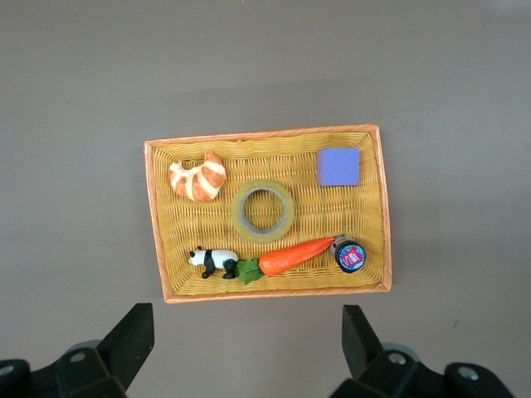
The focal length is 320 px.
Q1. Compared with the gripper, is the small jar farther left?
A1. No

Q2. In the photo, does the tape lie right or left of the small jar?
A2. Left

Q3. Is the croissant situated farther than 60 centimetres from the tips of the gripper's fingers, straight-line?
A3. No

Q4. For a robot that picked up the croissant, which way would it carry it to reach the carrot, left or right in the frame?
A4. Right

